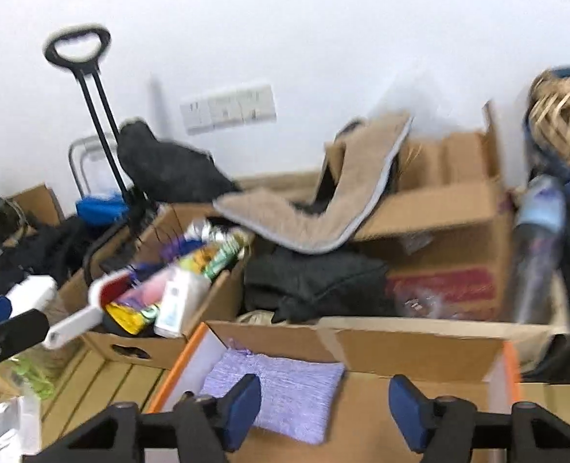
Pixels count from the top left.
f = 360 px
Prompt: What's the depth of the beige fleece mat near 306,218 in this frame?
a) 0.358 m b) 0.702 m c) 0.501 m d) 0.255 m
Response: c

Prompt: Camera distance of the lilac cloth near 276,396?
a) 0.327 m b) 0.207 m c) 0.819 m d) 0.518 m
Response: a

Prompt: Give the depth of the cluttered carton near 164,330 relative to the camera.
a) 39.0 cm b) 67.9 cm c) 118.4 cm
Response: a

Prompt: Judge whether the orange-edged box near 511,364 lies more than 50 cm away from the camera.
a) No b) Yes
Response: a

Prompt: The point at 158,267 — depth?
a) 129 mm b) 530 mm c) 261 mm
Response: b

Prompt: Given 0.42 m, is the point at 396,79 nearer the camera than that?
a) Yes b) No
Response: b

